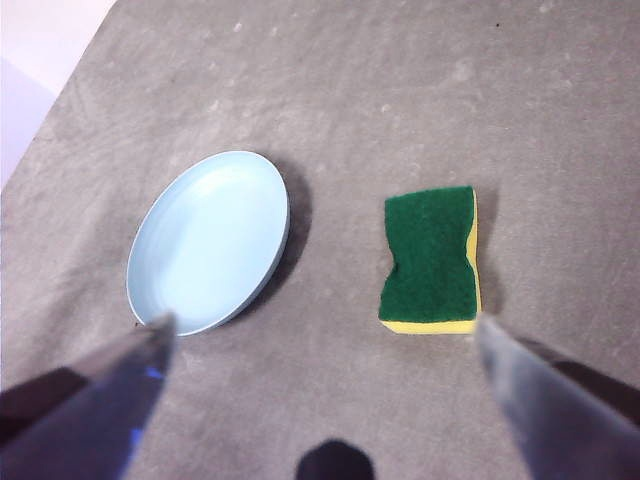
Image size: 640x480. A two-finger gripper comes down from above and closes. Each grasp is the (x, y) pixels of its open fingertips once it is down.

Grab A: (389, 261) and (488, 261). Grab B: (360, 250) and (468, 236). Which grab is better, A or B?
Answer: A

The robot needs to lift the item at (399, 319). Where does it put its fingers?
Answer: [[385, 269], [493, 261]]

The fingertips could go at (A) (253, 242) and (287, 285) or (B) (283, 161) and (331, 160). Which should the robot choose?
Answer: A

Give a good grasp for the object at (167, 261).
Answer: [[250, 235], [307, 245]]

